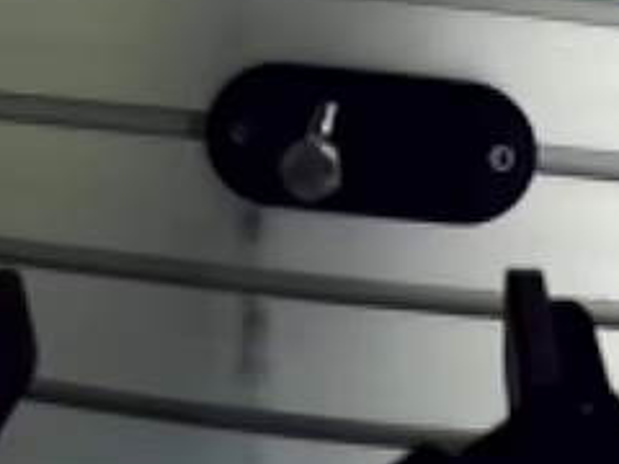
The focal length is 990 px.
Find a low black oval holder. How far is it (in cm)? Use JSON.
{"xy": [367, 155], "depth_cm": 30.5}
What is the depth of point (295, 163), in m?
0.265
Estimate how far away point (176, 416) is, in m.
0.333
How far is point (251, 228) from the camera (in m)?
0.320
